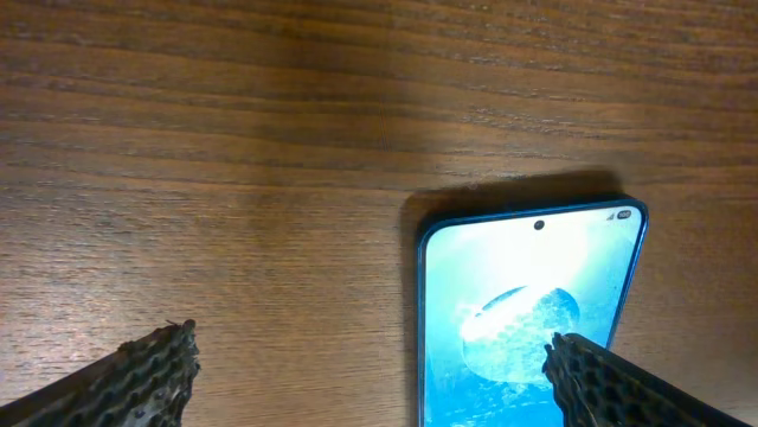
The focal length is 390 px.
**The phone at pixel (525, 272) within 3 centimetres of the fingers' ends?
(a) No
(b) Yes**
(a) No

